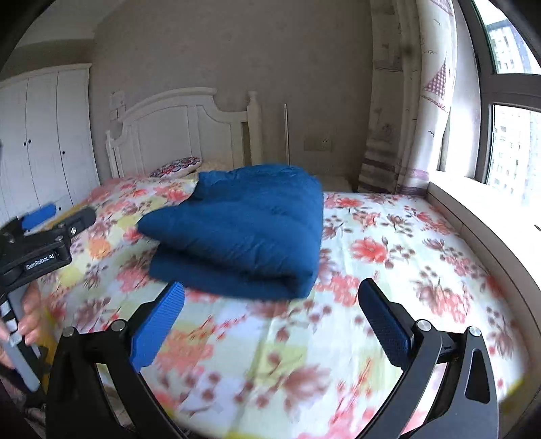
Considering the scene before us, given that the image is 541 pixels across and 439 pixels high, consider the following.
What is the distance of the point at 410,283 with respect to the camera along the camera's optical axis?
0.275 meters

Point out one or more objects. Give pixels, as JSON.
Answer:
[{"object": "curtain", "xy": [406, 101]}, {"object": "white wardrobe", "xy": [44, 135]}]

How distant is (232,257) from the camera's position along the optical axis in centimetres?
26.2

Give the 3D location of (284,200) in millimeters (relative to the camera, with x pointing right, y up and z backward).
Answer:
(17, 33, -314)

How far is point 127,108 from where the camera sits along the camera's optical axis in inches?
50.88

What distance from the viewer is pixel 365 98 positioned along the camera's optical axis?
1024 mm

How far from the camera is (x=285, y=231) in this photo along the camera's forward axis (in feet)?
0.865

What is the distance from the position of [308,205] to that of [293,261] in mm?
108

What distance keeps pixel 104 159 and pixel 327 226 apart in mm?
2302

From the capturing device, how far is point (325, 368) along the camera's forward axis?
0.602 feet

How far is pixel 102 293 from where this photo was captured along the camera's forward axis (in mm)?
272

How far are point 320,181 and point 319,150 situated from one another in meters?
0.231

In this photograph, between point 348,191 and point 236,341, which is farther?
point 348,191

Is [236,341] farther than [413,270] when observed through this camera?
No

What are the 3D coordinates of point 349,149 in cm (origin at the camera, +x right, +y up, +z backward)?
(47.6, 45.6, -120.5)

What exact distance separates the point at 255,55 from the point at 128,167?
4.703 feet

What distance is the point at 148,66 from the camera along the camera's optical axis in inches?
43.36
